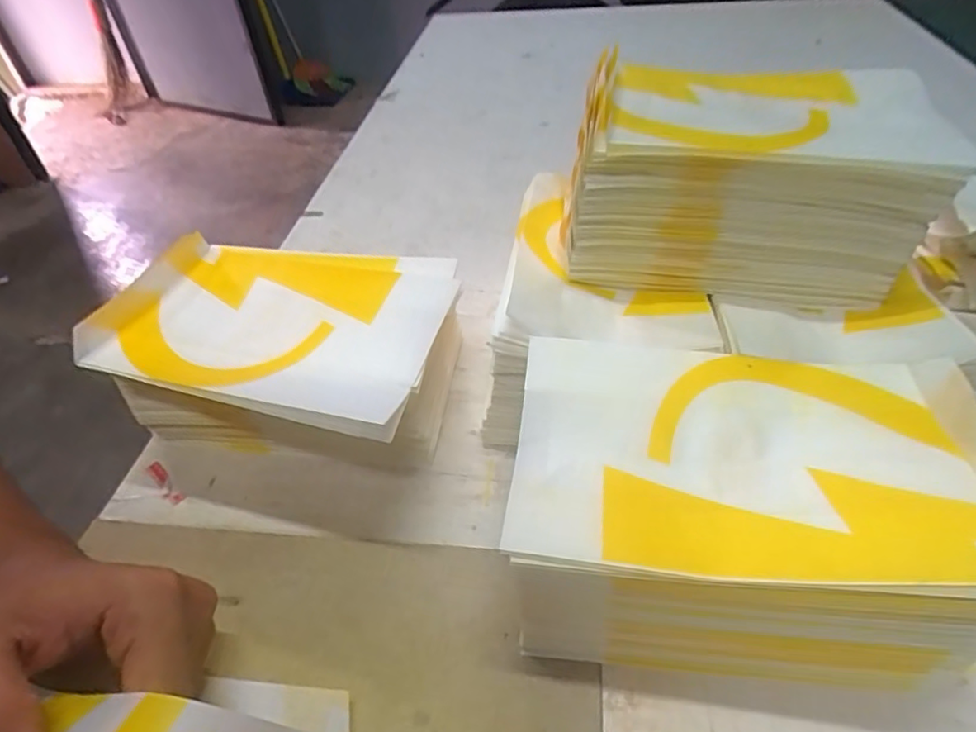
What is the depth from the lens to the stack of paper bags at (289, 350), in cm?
35.0
